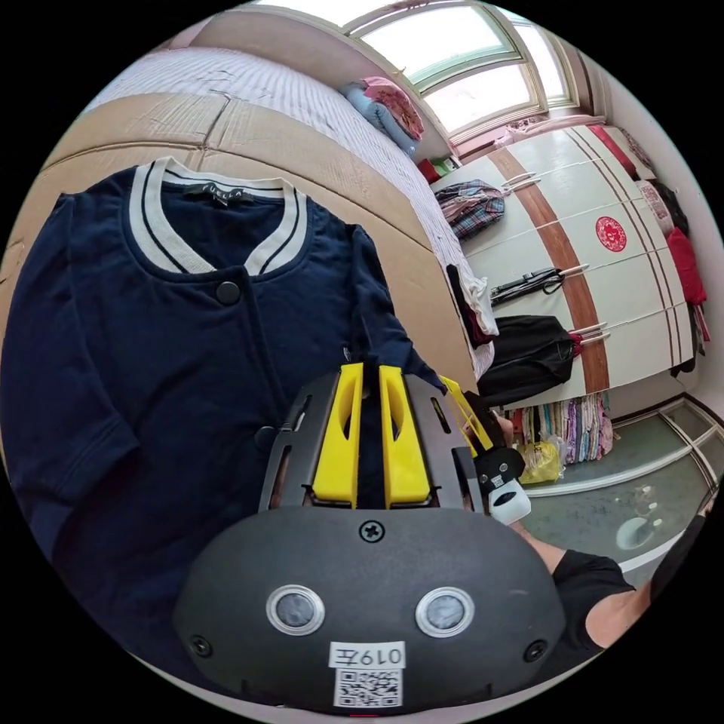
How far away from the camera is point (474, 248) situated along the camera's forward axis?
2267 millimetres

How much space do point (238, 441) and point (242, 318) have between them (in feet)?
0.387

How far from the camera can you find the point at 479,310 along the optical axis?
0.899 metres

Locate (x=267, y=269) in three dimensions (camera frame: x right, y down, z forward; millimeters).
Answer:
(-122, -120, 229)

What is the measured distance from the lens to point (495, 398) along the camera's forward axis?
84.17 inches

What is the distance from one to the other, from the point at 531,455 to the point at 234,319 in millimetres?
2996

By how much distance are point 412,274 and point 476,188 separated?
2.618 metres

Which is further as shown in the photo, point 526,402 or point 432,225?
point 526,402

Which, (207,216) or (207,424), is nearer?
(207,424)

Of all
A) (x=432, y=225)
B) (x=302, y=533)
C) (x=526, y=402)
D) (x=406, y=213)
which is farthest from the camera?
(x=526, y=402)

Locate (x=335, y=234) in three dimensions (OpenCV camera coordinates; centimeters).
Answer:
(-5.6, -24.6, 34.8)

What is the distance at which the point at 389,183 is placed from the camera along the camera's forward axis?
70.4 cm

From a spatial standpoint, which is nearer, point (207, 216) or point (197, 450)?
point (197, 450)

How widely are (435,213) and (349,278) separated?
1497 millimetres

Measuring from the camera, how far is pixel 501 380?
2089 millimetres

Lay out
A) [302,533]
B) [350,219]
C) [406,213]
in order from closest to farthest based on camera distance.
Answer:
[302,533] < [350,219] < [406,213]

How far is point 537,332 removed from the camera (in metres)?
1.837

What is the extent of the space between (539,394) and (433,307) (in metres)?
2.383

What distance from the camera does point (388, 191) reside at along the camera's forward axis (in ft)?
2.196

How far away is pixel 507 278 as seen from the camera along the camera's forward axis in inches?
81.83

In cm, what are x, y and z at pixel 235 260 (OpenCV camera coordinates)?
(-15.1, -12.3, 20.0)

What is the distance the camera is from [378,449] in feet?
0.972

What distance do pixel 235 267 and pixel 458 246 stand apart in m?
1.861
